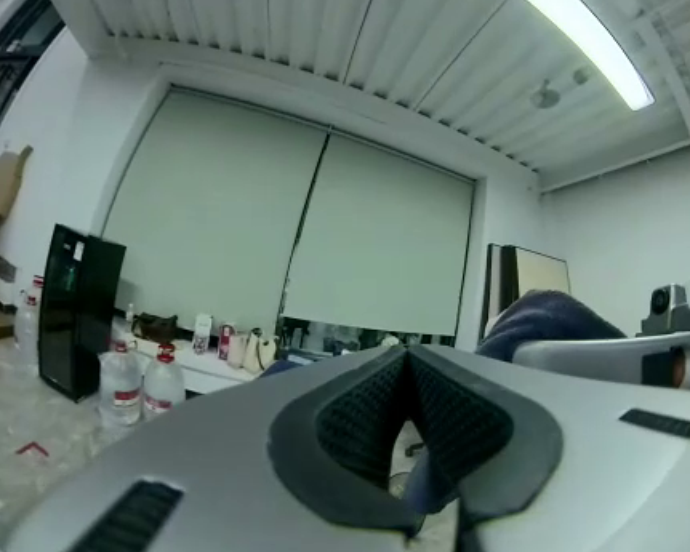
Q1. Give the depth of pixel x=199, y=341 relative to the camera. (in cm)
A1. Its depth is about 191.5 centimeters.

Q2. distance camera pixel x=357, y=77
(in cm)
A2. About 174.2 centimeters.

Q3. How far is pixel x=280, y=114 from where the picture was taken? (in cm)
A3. Its depth is about 206.6 centimeters.

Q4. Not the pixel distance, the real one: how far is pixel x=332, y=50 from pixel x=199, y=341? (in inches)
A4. 102.3 inches

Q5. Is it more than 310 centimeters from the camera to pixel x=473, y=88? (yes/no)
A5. No

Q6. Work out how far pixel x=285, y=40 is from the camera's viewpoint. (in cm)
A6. Approximately 148.2 centimeters.

